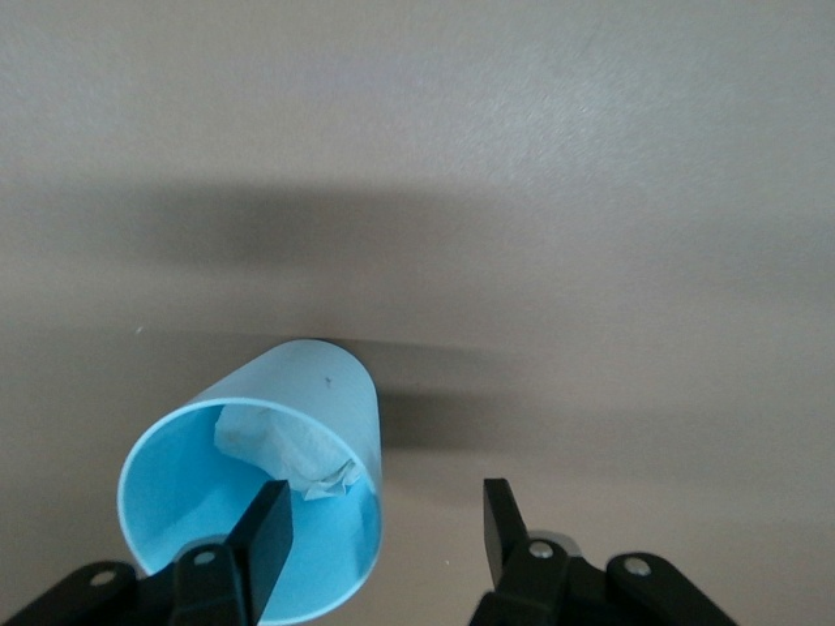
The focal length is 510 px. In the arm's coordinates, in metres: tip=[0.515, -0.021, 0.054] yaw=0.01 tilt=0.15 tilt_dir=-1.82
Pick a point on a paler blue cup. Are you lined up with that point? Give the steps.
Paler blue cup: at (184, 492)
Where the gripper would land: (387, 498)
Error right in the image ~ -0.071 m
Error up in the image ~ -0.002 m
Image right, in the arm's axes = (cos(yaw), sin(yaw)) = (cos(0.01), sin(0.01)) = (1.000, 0.010)
Image up, in the arm's axes = (-sin(yaw), cos(yaw)) = (-0.010, 1.000)
Move = error right * image right + error up * image up = -0.071 * (1.000, 0.010) + (-0.002) * (-0.010, 1.000) = (-0.071, -0.003) m
Target = tip + move = (0.515, -0.021) + (-0.071, -0.003) = (0.444, -0.024) m
Length of the move = sqrt((-0.071)**2 + (-0.003)**2) = 0.071 m
Lined up (within 0.02 m)? 0.071 >= 0.02, so no
